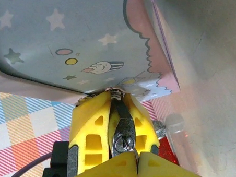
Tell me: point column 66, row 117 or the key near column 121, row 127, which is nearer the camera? the key near column 121, row 127
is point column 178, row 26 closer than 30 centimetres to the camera yep
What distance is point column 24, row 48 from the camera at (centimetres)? about 7.3 centimetres
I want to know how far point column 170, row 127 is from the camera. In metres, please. about 0.453 metres
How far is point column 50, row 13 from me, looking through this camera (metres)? about 0.068 metres
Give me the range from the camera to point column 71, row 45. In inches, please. about 2.9 inches
